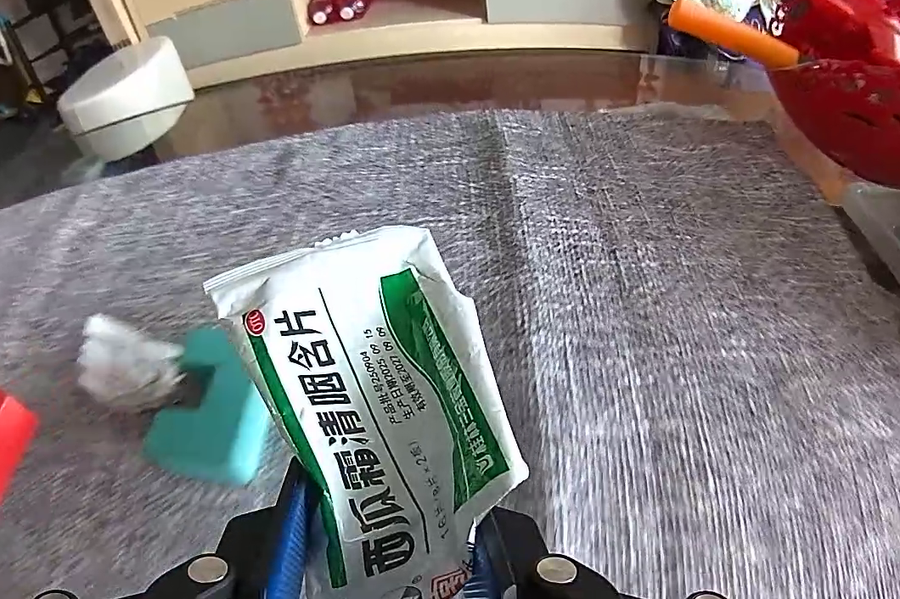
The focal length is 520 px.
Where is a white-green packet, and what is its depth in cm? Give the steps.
Pixel: (360, 344)
Endpoints: (315, 480), (506, 418)
Size in the image = sqrt((506 - 315)^2 + (480 - 418)^2) = 201 px
Actual size: about 4.1 cm
Distance from the camera = focal length * actual size / size in the image = 520 * 4.1 / 201 = 10.6 cm
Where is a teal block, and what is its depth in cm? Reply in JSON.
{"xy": [214, 439], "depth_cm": 17.8}
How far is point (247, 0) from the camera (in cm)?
115.9
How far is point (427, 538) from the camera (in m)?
0.106
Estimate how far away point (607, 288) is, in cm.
21.1
